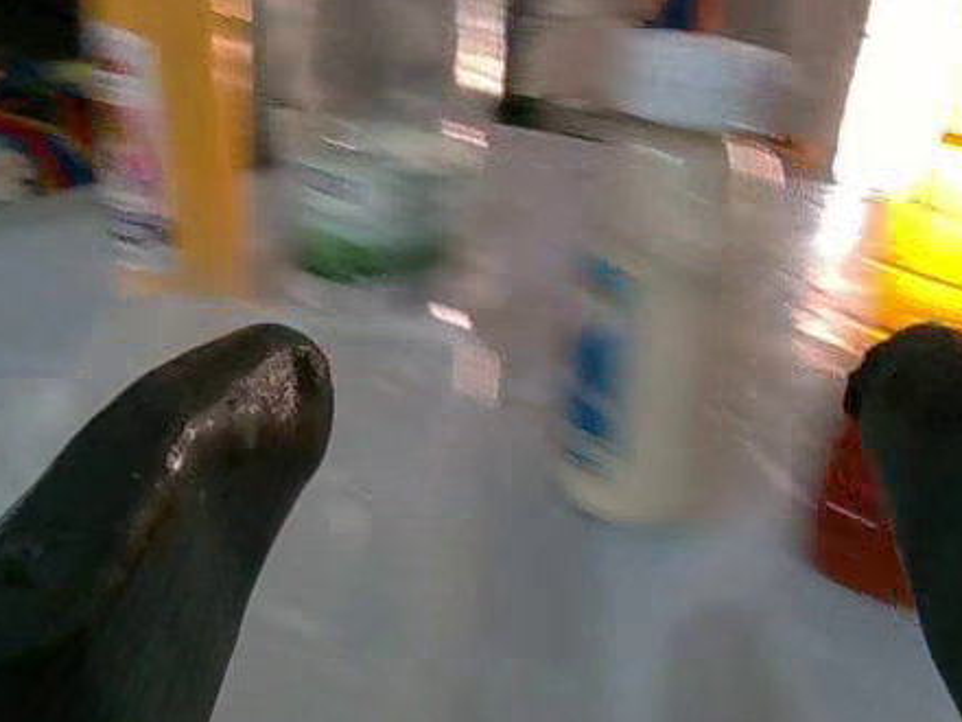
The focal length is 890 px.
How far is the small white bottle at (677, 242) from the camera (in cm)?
26.2
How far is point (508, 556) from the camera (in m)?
0.255
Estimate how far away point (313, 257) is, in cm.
32.2
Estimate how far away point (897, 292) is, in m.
0.243
